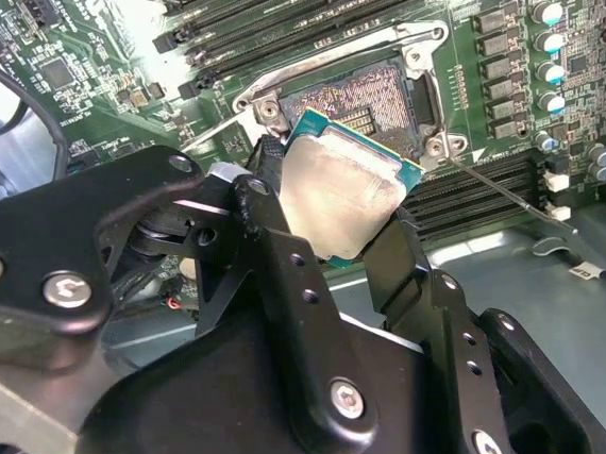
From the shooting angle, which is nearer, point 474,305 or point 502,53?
point 502,53

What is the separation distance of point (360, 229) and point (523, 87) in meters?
0.116

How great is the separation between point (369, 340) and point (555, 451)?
45 millimetres

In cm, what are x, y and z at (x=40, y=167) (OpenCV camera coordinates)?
(-14.7, -3.3, 23.4)

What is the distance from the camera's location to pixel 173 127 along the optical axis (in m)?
0.208

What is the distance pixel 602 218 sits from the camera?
224 mm

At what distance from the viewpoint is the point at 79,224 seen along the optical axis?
0.234 feet

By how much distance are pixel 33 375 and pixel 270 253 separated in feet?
0.142

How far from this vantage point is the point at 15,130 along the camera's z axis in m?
0.222

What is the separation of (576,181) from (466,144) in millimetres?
69

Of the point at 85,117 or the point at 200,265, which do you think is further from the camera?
the point at 85,117

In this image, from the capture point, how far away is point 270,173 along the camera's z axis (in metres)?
0.128

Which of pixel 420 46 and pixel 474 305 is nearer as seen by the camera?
pixel 420 46

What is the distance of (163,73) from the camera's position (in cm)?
19.3

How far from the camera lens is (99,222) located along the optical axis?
7.4cm

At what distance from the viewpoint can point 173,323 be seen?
0.285m

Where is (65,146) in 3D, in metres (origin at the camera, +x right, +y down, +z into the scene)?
(-0.112, -0.038, 0.198)

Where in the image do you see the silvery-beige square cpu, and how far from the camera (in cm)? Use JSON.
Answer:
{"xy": [342, 189], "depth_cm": 14.0}
